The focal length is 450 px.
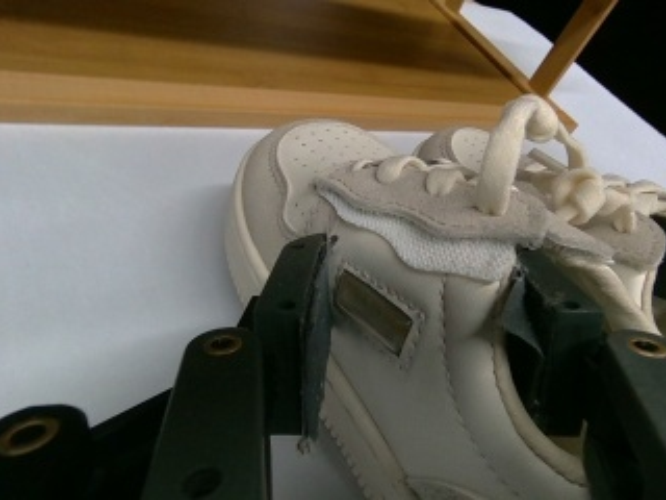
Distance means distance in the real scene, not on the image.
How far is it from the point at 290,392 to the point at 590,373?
0.160ft

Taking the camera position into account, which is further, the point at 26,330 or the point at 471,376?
the point at 26,330

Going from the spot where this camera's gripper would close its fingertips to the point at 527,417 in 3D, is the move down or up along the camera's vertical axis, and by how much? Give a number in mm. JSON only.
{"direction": "down", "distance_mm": 22}

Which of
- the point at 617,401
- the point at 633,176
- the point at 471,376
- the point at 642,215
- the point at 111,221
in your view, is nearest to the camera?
the point at 617,401

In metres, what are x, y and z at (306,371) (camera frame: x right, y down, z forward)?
(-0.004, 0.020, 0.076)

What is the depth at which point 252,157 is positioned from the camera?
14.4 centimetres

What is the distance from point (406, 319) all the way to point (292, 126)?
0.09 m

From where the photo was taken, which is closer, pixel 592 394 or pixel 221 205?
pixel 592 394

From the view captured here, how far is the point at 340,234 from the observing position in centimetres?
10.5

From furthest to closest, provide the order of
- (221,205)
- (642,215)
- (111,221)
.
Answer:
(221,205), (111,221), (642,215)

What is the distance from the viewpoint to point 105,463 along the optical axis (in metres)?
0.07

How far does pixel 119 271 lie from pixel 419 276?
107 mm

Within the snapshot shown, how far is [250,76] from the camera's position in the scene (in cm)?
24.5

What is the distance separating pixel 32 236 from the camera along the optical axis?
152 millimetres

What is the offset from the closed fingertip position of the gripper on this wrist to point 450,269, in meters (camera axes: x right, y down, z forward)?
(0.004, -0.004, -0.024)

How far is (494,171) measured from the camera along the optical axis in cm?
9.3

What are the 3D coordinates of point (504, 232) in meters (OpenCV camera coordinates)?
(0.035, -0.004, 0.089)

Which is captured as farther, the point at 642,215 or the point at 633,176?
the point at 633,176

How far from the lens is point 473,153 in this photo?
7.11 inches

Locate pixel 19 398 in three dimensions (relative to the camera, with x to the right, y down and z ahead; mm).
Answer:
(-79, 38, 121)

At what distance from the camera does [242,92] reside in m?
0.23

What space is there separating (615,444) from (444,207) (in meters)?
0.05

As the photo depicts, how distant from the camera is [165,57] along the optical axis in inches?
9.11

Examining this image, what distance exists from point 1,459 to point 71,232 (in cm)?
11.7

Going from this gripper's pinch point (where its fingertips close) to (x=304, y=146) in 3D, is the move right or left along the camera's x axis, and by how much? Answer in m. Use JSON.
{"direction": "left", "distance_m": 0.028}

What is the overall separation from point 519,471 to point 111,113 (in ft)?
0.64

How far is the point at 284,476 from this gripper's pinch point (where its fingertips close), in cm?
6.5
